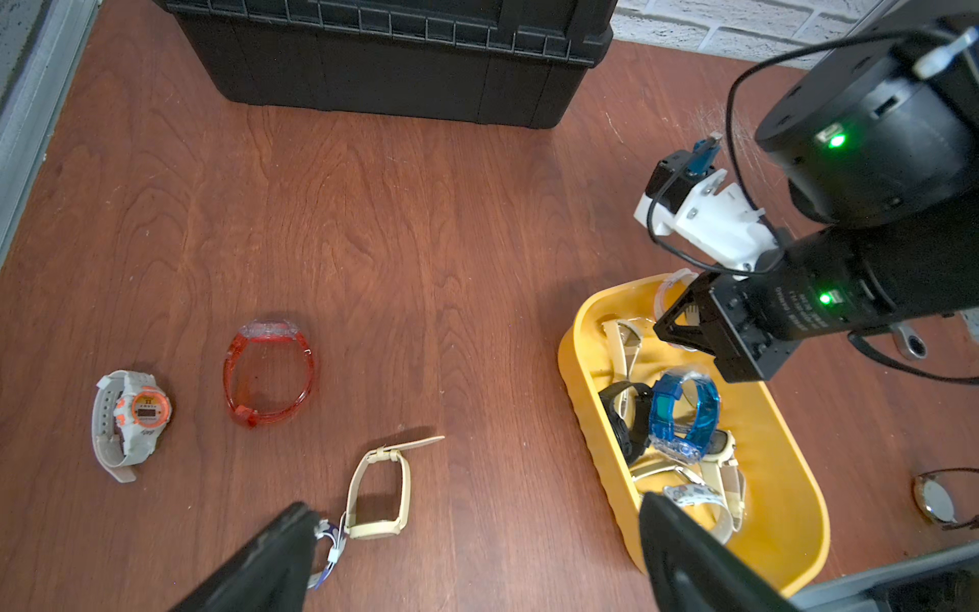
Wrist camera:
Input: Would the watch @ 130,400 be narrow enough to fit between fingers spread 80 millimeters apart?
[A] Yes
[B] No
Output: A
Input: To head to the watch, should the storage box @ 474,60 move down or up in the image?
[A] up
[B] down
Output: B
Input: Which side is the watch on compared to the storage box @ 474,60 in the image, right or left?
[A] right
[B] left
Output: B
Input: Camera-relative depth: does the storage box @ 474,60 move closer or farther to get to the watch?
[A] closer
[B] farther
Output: A
